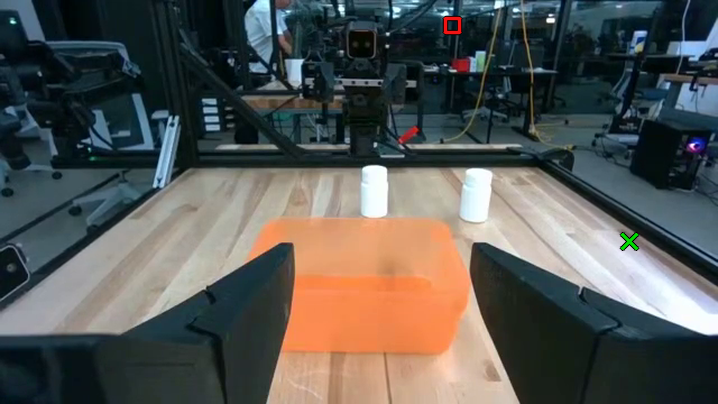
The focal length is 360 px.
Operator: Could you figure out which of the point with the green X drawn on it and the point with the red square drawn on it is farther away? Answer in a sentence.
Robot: The point with the red square drawn on it is farther.
